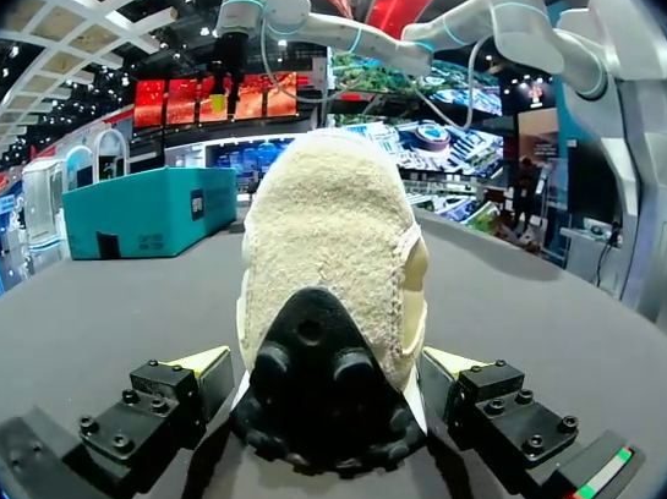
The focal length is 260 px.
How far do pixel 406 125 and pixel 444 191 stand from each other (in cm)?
83.3

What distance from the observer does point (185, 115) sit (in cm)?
427.5

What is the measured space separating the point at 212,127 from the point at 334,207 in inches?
226.90

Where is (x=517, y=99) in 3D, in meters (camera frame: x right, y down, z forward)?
(3.059, -2.577, 2.990)

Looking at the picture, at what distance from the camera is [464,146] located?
2.570 metres

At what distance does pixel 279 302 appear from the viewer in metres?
0.068

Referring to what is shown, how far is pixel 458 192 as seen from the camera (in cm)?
267.0

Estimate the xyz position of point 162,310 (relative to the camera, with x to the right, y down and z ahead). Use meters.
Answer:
(-0.161, 0.055, 0.200)

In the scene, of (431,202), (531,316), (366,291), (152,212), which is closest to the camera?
(366,291)

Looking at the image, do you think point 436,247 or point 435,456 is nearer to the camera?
point 435,456

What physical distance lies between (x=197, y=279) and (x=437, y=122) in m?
2.962

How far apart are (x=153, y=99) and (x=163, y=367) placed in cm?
645.3

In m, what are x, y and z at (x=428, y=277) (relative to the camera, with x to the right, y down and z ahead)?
(0.108, 0.031, 0.279)

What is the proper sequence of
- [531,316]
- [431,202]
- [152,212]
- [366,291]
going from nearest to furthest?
1. [366,291]
2. [531,316]
3. [152,212]
4. [431,202]

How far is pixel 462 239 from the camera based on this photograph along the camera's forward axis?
45.5 centimetres

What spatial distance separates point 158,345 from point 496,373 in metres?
0.204

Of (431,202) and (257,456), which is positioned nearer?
(257,456)

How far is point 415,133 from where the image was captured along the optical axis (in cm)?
245.9

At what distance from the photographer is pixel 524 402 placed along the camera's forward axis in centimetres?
5.0

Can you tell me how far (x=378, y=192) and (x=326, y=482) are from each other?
0.110 meters

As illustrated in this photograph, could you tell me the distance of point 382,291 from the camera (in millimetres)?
69

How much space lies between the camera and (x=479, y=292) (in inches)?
9.24
